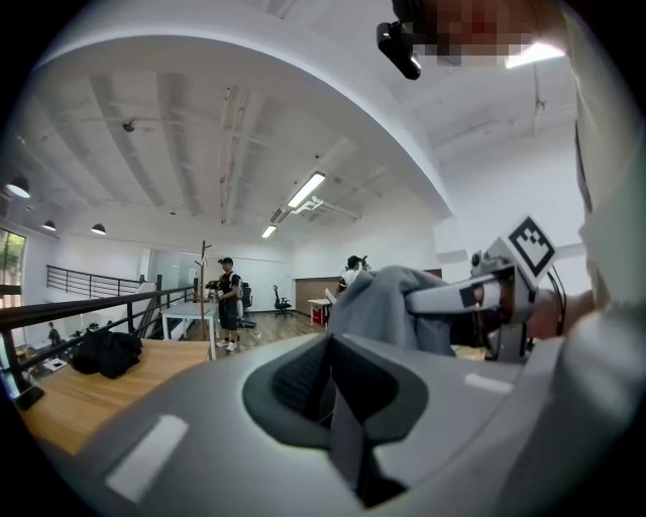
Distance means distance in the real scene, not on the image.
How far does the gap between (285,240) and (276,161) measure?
402.4 cm

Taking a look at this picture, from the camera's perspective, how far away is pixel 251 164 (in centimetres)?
266.3

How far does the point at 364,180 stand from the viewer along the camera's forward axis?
2.965m

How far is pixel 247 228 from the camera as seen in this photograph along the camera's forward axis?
5690 millimetres

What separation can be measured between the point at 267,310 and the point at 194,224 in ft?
14.613

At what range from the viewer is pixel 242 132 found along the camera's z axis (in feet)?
6.053

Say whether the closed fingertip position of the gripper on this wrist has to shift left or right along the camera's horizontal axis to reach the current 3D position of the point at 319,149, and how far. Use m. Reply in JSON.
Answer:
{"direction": "left", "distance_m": 0.145}

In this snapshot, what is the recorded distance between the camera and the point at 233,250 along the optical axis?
5369mm

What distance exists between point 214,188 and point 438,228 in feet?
16.879

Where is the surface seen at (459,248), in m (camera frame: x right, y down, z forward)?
(1.851, -0.109, 1.735)

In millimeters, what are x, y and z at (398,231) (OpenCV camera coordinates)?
(1432, -504, 2890)

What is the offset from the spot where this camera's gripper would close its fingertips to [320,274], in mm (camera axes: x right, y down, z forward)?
(-220, 504, 4702)

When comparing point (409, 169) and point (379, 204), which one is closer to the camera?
point (409, 169)

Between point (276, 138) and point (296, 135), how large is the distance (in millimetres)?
357

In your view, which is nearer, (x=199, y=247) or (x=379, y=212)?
(x=379, y=212)

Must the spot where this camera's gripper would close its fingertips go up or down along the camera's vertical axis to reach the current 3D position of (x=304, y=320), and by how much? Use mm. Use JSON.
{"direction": "down", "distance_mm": 2044}

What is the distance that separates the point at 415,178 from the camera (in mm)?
1224

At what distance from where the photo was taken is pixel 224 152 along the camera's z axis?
7.308ft

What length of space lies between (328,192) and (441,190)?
247.3 cm

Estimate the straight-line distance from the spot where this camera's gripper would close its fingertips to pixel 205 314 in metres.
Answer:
2.599

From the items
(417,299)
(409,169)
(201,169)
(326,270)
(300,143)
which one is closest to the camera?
(417,299)

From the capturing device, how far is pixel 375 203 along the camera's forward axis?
3.375 meters

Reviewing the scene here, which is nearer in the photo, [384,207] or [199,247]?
[384,207]

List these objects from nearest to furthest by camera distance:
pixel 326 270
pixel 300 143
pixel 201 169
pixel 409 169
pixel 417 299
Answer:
pixel 417 299 < pixel 409 169 < pixel 300 143 < pixel 201 169 < pixel 326 270

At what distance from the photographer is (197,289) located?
4.368m

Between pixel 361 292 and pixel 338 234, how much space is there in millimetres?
4216

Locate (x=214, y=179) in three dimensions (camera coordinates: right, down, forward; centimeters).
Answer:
(-279.1, -192.4, 303.3)
